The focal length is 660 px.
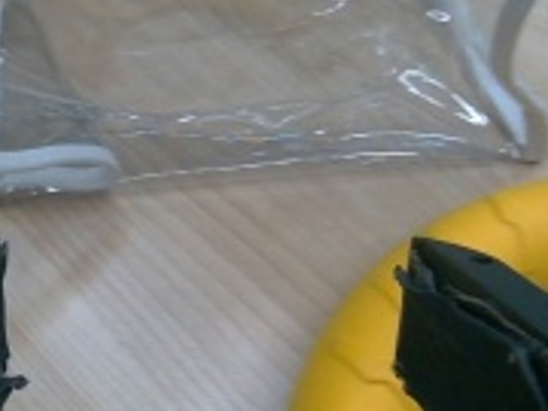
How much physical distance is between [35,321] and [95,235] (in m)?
0.045

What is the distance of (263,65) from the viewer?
34.2cm

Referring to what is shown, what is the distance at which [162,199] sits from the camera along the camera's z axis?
11.05 inches

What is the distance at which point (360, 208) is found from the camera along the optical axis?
287 millimetres

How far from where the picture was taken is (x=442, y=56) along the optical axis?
349 millimetres

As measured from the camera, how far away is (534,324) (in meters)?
0.080

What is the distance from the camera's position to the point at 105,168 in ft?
0.874

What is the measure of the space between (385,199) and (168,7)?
167 millimetres

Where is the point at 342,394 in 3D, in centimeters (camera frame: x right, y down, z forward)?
(1.8, 5.3, 18.8)

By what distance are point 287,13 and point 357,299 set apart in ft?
0.676

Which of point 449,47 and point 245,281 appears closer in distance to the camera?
point 245,281

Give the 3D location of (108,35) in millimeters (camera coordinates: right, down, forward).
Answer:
(-88, -91, 348)

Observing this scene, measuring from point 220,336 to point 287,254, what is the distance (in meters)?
0.046

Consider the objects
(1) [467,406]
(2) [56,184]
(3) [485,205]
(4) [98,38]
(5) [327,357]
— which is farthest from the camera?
(4) [98,38]

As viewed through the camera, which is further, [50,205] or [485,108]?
[485,108]

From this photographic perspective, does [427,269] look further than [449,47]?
No

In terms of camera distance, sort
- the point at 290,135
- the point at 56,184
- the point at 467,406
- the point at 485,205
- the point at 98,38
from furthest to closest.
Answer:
the point at 98,38 > the point at 290,135 > the point at 56,184 > the point at 485,205 > the point at 467,406

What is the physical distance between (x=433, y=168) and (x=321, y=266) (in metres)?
0.074

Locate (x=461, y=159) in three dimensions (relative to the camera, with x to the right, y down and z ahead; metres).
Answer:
(0.079, -0.019, 0.310)

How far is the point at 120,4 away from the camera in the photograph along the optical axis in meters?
0.366

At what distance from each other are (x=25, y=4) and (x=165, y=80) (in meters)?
0.105

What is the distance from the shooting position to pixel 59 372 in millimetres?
224

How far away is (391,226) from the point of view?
28.3 centimetres
